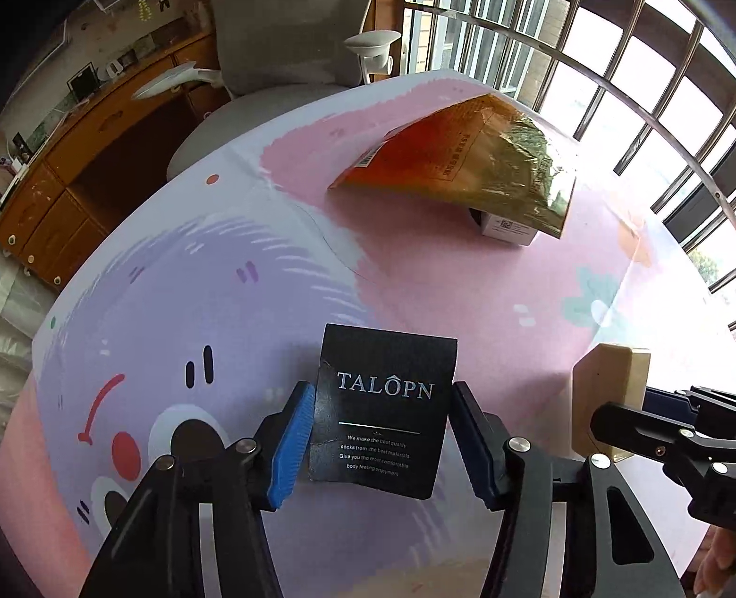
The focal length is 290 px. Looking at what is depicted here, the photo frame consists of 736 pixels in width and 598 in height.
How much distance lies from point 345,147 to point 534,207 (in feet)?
0.589

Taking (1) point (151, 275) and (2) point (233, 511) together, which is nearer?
(2) point (233, 511)

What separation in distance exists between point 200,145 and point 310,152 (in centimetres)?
56.5

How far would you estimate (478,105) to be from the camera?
19.7 centimetres

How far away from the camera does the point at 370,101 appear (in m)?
0.297

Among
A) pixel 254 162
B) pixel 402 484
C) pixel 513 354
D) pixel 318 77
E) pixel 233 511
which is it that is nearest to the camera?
pixel 233 511

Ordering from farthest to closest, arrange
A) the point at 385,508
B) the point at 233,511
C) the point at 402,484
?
the point at 385,508 → the point at 402,484 → the point at 233,511

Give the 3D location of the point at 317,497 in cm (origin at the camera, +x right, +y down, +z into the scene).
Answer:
(-3.0, 11.3, 13.7)

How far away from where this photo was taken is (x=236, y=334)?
17.8 centimetres

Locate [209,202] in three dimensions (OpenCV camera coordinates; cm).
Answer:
(-14.5, -9.0, 22.9)

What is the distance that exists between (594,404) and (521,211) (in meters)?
0.129

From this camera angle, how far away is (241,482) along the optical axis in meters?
0.055

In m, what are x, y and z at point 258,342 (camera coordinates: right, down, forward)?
(-0.070, 0.027, 0.176)

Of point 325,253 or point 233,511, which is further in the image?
point 325,253

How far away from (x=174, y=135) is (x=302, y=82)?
526 mm

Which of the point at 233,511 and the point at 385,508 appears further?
the point at 385,508

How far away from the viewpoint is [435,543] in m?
0.123

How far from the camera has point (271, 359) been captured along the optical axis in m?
0.172

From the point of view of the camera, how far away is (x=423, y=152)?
0.694 ft

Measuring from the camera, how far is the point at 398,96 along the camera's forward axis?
0.303 m

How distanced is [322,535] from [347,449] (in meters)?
0.078

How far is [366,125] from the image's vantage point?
26.9cm

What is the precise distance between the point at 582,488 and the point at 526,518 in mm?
27
